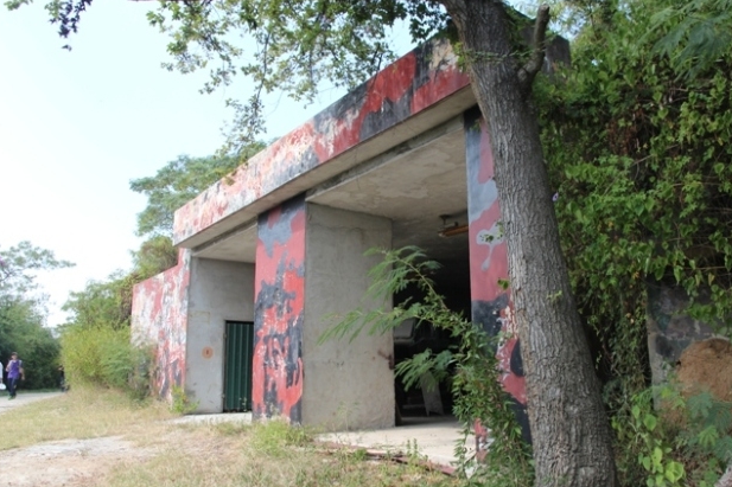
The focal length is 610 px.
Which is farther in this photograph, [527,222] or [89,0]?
[89,0]

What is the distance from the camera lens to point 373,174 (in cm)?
656

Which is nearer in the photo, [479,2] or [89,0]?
[479,2]

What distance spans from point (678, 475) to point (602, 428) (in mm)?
373

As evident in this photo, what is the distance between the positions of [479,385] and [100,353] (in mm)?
12408

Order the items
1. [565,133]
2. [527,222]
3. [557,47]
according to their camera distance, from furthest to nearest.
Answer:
[557,47], [565,133], [527,222]

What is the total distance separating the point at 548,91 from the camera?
4234 millimetres

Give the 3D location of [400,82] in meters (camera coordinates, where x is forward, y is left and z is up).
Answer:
(5.58, -0.31, 1.46)

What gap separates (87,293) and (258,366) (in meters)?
14.4

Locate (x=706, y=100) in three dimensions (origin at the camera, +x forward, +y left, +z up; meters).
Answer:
(3.38, -1.90, 0.80)

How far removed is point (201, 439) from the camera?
708 centimetres

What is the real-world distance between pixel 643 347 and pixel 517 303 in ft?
4.09

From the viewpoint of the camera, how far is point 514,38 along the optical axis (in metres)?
3.84

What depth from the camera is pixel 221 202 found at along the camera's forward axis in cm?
892

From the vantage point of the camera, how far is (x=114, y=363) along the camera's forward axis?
12.4 metres

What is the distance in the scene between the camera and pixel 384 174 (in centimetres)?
654

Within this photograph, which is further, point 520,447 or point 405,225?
point 405,225

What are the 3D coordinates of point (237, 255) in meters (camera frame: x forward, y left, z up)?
(10.87, 2.25, -0.21)

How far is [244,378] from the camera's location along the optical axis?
11215 mm

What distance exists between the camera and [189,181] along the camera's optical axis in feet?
28.5

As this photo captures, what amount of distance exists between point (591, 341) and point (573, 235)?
0.77 m

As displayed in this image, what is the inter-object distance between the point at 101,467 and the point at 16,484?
2.41ft

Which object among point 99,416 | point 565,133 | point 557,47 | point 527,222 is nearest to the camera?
point 527,222
